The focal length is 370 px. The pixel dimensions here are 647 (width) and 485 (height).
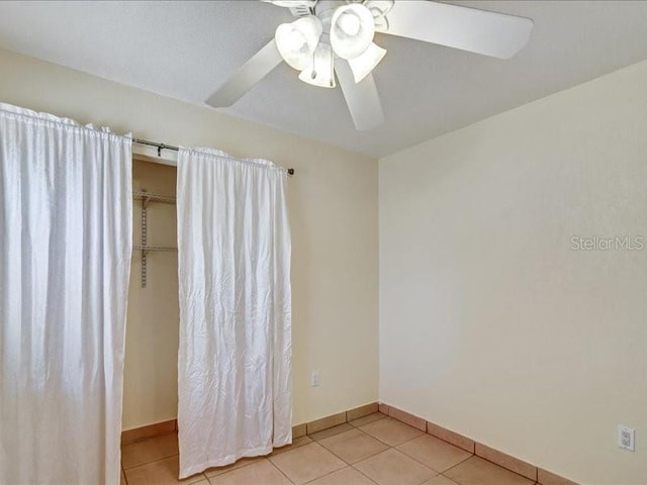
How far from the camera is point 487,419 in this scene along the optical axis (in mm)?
2465

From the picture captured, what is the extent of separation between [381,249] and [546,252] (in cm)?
140

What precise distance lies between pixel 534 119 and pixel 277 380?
2.38 meters

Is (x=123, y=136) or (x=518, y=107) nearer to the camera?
(x=123, y=136)

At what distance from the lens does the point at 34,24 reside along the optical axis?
1639 millimetres

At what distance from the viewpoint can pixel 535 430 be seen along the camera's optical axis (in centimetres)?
222

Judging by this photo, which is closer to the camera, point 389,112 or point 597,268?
point 597,268

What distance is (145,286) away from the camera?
2.60 m

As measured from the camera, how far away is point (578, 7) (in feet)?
4.88

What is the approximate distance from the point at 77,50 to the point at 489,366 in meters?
3.02

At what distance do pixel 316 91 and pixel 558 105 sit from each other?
1.45 meters

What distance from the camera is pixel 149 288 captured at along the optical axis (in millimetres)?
2621

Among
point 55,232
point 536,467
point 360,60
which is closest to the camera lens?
point 360,60

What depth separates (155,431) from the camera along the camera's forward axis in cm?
257

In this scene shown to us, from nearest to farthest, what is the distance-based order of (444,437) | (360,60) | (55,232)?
(360,60) → (55,232) → (444,437)

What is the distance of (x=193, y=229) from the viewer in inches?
87.1

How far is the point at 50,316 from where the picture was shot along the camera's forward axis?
1.77 meters

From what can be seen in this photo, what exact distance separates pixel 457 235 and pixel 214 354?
187 cm

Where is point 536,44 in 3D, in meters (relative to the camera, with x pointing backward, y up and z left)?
(-1.74, 0.94, -1.01)

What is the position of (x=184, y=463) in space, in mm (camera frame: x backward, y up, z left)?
(-2133, -1287, 810)

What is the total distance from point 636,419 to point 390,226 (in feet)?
6.60

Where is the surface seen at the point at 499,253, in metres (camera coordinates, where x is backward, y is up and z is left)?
(-2.44, -0.07, -1.18)

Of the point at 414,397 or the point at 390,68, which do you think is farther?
the point at 414,397
